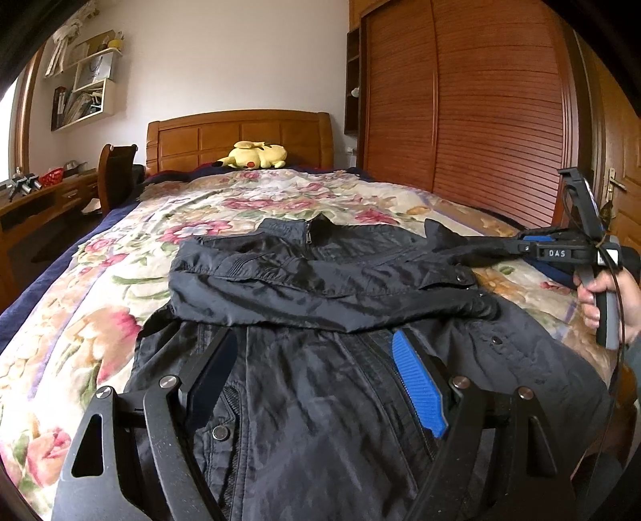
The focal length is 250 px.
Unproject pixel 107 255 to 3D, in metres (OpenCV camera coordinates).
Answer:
(-0.509, -0.039, 0.449)

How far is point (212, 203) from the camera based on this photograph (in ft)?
2.912

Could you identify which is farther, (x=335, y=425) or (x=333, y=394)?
(x=333, y=394)

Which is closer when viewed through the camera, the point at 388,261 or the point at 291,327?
the point at 291,327

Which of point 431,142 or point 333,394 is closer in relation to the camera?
point 333,394

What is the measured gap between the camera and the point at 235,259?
0.370m

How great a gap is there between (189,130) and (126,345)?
166.4cm

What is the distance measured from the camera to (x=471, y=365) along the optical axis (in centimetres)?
20.5

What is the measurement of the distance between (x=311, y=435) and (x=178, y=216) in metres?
0.792

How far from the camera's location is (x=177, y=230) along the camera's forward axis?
601mm

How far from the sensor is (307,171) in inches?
61.52

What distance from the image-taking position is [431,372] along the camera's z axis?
7.7 centimetres

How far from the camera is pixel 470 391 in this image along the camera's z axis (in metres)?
0.063

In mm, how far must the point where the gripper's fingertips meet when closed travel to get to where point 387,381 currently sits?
105

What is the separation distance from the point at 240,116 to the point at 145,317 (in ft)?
5.510

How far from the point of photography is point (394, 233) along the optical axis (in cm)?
56.7

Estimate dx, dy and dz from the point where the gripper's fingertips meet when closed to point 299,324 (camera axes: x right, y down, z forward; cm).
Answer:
(-1.8, 2.4, 14.5)

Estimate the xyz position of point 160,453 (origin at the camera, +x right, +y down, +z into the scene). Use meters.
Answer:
(-0.041, 0.048, 0.042)

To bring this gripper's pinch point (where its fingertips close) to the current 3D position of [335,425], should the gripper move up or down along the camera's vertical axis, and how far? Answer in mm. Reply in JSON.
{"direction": "down", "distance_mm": 74}

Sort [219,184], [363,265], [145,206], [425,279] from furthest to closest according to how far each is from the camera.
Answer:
[219,184] → [145,206] → [363,265] → [425,279]

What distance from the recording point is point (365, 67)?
4.180 ft

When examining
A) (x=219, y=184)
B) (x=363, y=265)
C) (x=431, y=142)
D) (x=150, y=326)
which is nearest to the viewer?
(x=150, y=326)

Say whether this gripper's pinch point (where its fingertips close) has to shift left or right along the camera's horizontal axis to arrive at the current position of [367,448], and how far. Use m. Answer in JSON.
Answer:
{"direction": "right", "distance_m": 0.036}

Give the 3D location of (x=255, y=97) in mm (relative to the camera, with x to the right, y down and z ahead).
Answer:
(-440, -1279, 1457)

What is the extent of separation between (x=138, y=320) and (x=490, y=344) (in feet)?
1.481

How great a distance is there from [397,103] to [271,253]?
1358 millimetres

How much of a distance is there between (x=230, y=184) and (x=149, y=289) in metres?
1.042
